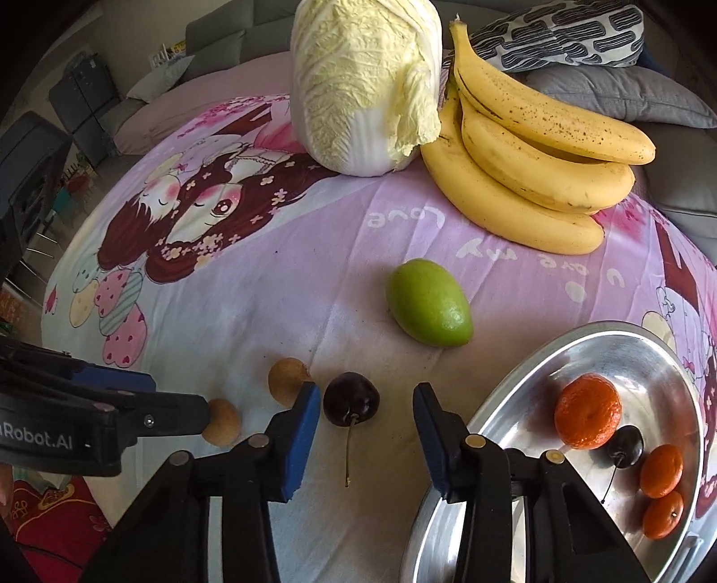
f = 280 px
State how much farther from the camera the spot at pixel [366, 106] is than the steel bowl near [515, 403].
Depth difference is 0.8 inches.

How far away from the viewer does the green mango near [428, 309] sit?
Looks like 5.2 inches.

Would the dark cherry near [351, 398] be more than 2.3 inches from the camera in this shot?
yes

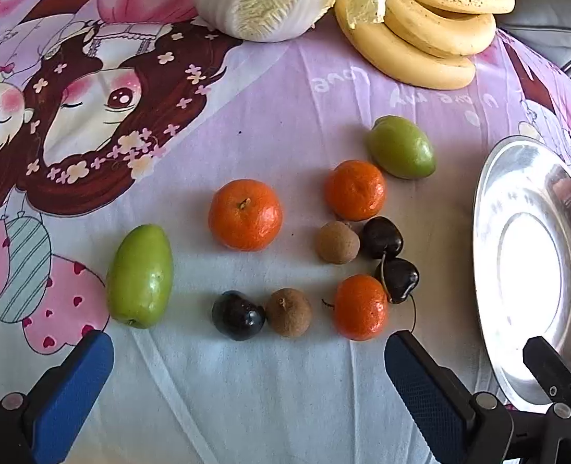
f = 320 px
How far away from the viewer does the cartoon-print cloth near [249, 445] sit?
Looks like 6.1 inches.

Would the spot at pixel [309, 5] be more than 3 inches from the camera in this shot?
yes

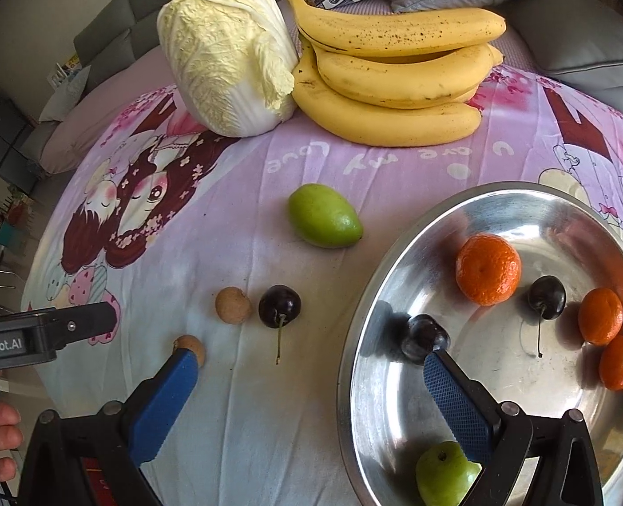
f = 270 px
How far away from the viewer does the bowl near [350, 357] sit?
Looks like 4.9 inches.

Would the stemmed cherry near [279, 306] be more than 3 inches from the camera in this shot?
yes

